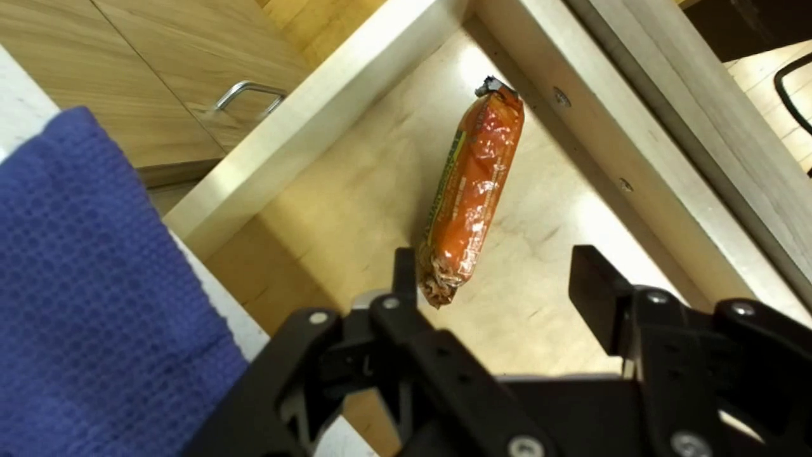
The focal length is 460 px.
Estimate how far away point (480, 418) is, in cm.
7.5
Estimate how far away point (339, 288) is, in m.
0.301
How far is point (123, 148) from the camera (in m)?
0.242
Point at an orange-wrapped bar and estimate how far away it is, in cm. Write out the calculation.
Location: (472, 190)
Opposite edges: (430, 304), (505, 85)
Span in pixels = sqrt((505 - 430)**2 + (304 - 85)**2) = 231 px
True span ~ 12.2 cm
Depth = focal length * true span / span in pixels = 460 * 12.2 / 231 = 24.3 cm
